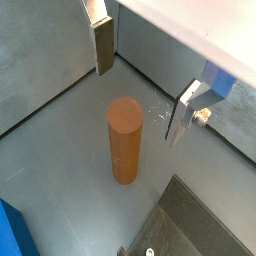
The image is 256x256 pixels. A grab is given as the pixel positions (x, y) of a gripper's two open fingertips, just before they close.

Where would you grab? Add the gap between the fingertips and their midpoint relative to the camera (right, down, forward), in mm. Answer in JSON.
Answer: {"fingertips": [[100, 136], [149, 136]], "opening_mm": 61, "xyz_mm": [0, 7, 196]}

